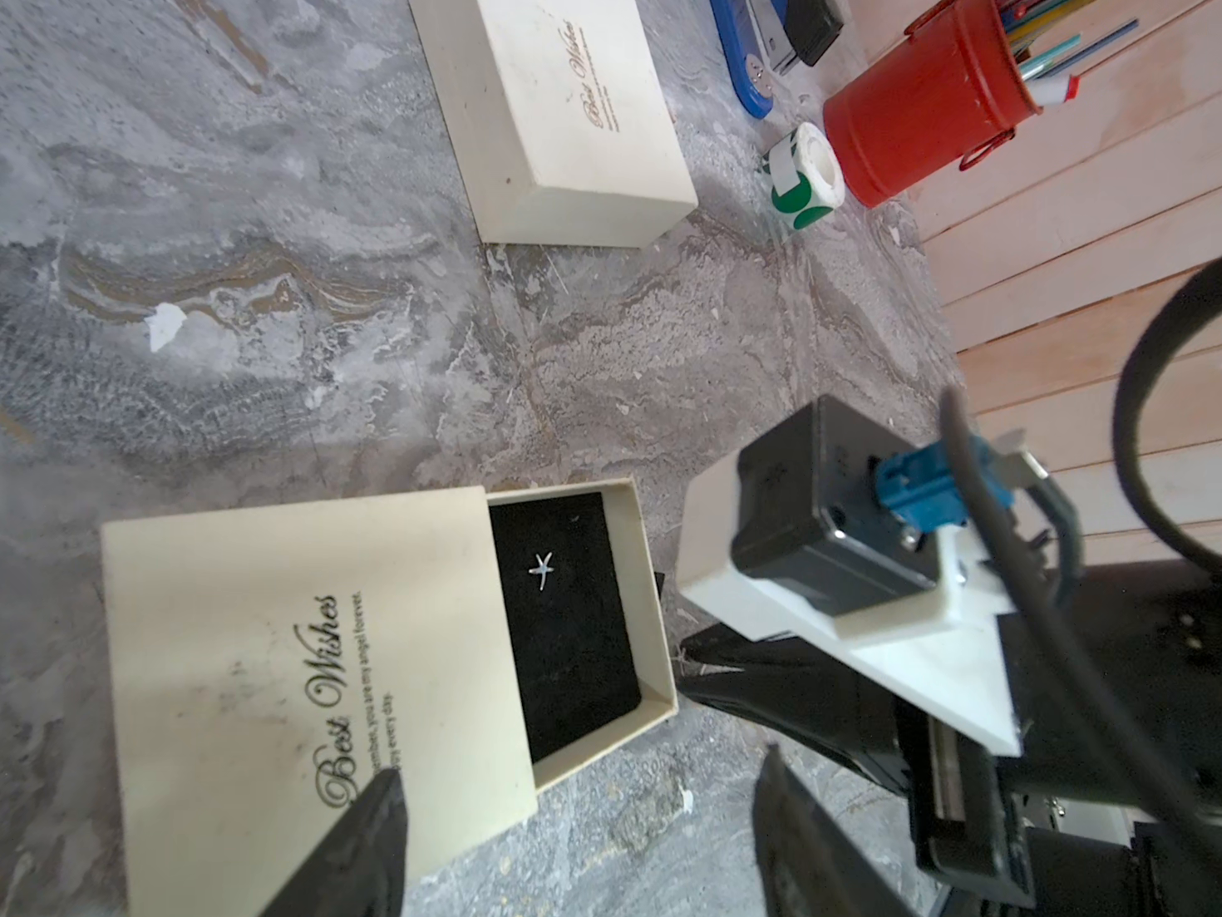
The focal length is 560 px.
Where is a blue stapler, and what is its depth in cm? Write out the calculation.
Position in the image: (775, 10)
Endpoints: (721, 39), (838, 8)
Span in pixels = √((838 − 721)² + (39 − 8)²) = 121 px
True span ≈ 6.8 cm
Distance from the camera = focal length × true span ÷ span in pixels = 560 × 6.8 ÷ 121 = 31.5 cm
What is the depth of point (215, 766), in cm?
10.1
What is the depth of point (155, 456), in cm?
13.4
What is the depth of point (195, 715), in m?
0.100
